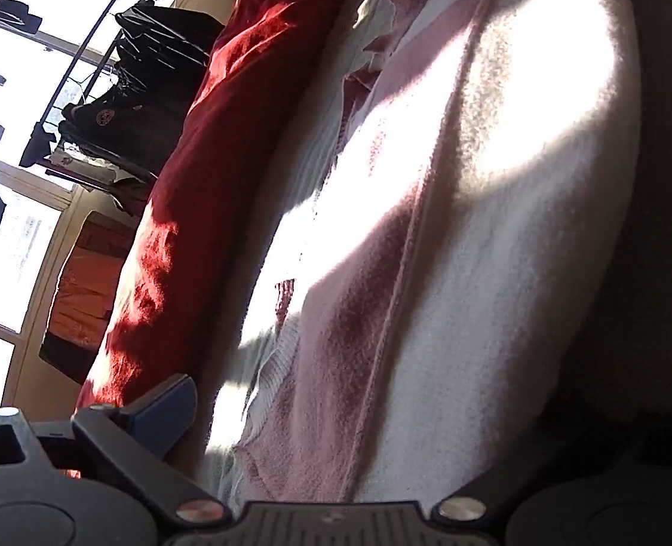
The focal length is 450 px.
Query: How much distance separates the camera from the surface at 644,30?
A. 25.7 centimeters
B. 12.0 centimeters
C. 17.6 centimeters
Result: B. 12.0 centimeters
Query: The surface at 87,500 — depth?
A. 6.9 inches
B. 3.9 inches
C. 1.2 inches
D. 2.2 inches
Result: D. 2.2 inches
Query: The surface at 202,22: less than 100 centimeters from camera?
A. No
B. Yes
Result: A. No
